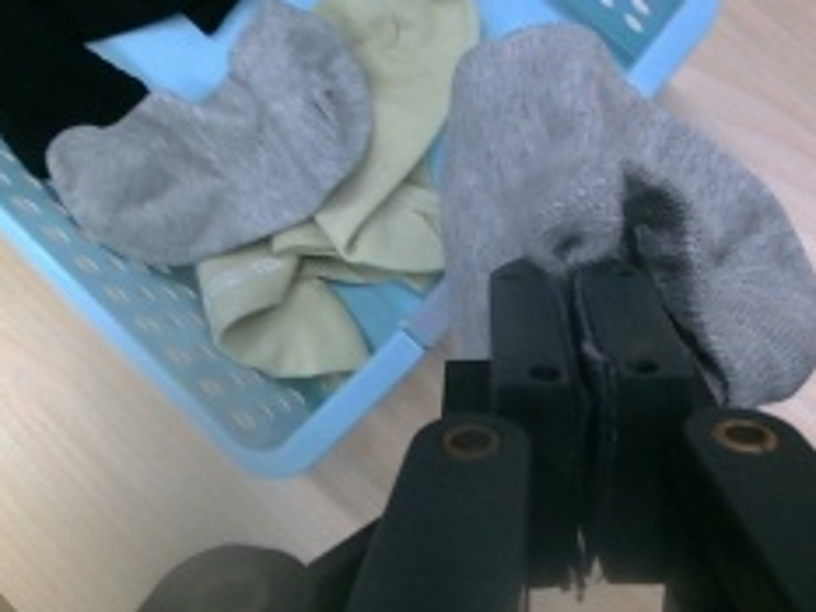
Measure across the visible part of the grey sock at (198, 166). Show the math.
Real size ≈ 11.5 cm
Endpoints: (93, 235), (354, 64)
Apparent size = √((354 − 93)² + (235 − 64)²) = 312 px
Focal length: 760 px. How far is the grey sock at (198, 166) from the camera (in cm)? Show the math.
Depth = focal length × real size / apparent size = 760 × 11.5 / 312 = 28.0 cm
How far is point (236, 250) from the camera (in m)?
0.29
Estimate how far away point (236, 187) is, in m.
0.30
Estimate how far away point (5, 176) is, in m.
0.26
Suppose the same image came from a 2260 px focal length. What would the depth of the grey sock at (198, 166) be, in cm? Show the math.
Depth = focal length × real size / apparent size = 2260 × 11.5 / 312 = 83.3 cm
